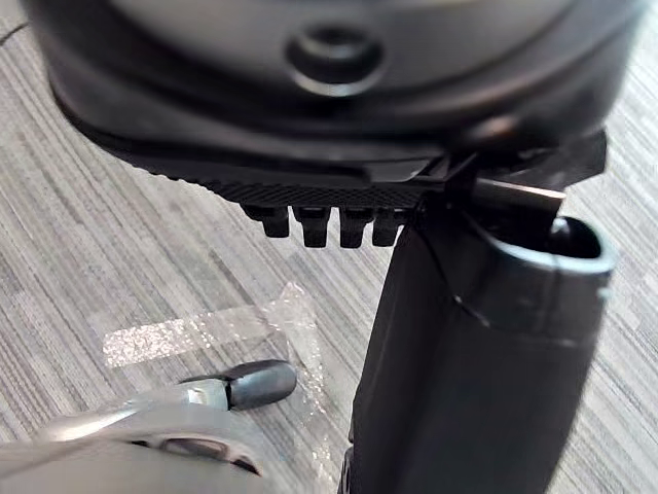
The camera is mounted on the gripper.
Q1. Which of the spot at (113, 120) and the spot at (591, 414) is at the greater distance from the camera?
A1. The spot at (591, 414).

Q2. Which of the spot at (372, 15) and the spot at (63, 217) is at the greater distance from the camera?
A2. The spot at (63, 217).

Q3. how far away is the spot at (232, 286) from the camera in this shot
Give it in inches. Roughly is fine.
A3. 23 inches.

Q4. How far is the spot at (375, 279) from where the picture was taken? Give it in inches. Roughly is fine.
A4. 25 inches.

Q5. Roughly how far is the spot at (232, 286) from the spot at (375, 279) in the actual scene? Give it in inches. Roughly is fine.
A5. 11 inches.

Q6. At what distance from the camera does the spot at (73, 171) appear? Give it in inches. Roughly is fine.
A6. 23 inches.

Q7. How far do you reckon the spot at (73, 171) is from the spot at (372, 15)? Give it in inches. Roughly is fine.
A7. 30 inches.

